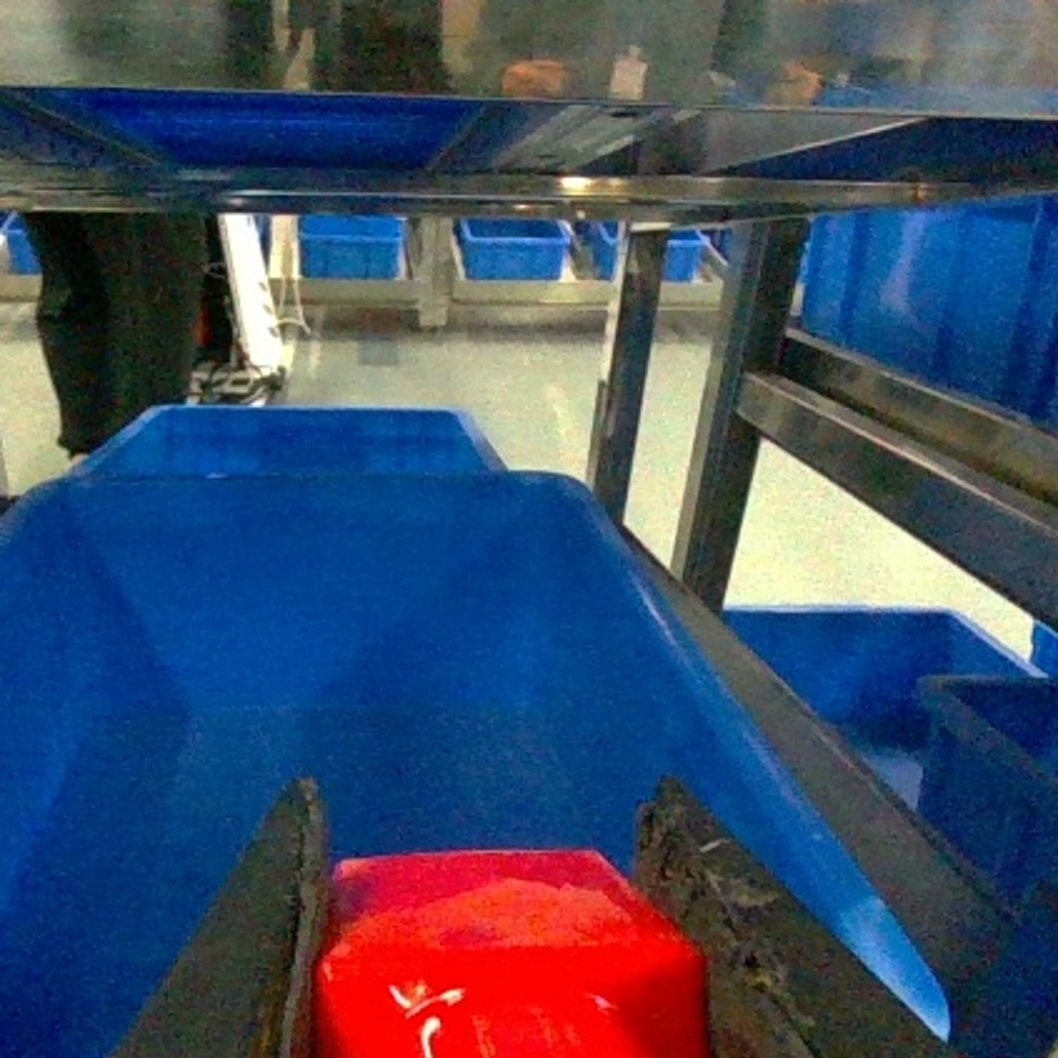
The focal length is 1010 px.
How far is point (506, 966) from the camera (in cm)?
7.6
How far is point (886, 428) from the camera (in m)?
0.757
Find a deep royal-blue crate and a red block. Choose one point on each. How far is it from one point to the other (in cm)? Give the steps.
Deep royal-blue crate: pixel (196, 696), depth ≈ 66.2 cm
Red block: pixel (506, 996), depth ≈ 7.6 cm
Gap across the image ≈ 14.0 cm
Depth gap = 66.2 − 7.6 = 58.6 cm
Straight-line distance = √(gap across the image² + depth gap²) = √(14.0² + 58.6²) = 60.2 cm
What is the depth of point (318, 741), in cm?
63.4
